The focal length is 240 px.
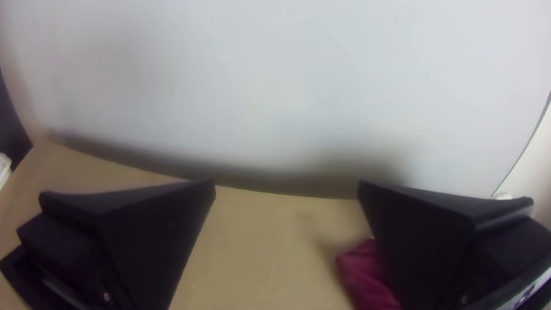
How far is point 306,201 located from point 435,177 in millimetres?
355

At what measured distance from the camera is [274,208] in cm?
37.6

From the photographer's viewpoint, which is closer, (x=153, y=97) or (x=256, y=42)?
(x=256, y=42)

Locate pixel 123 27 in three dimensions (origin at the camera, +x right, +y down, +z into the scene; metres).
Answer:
(-0.308, -0.238, 0.342)

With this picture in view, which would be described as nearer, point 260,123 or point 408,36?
point 408,36

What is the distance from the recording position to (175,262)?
0.07m

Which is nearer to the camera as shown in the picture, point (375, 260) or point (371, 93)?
point (375, 260)

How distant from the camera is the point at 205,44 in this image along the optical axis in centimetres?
35.7

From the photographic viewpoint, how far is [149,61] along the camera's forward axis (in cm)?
39.3

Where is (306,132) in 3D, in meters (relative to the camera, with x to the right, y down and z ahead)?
(0.061, -0.044, 0.453)

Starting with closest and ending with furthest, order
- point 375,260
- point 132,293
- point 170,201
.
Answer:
1. point 132,293
2. point 170,201
3. point 375,260

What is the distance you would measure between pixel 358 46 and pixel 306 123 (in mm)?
174

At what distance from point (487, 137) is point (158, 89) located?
2.446 feet

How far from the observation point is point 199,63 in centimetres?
38.4

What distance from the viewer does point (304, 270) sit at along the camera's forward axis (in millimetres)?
296

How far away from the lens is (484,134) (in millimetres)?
375

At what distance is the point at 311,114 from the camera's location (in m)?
0.42

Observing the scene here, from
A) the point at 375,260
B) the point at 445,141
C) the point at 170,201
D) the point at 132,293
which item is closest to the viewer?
the point at 132,293

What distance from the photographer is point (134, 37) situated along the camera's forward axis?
35.7 cm

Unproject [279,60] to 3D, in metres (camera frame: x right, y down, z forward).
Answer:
(0.006, -0.153, 0.360)

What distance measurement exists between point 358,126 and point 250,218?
0.26 m

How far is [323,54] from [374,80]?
0.10 metres

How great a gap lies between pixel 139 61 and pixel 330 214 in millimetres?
463
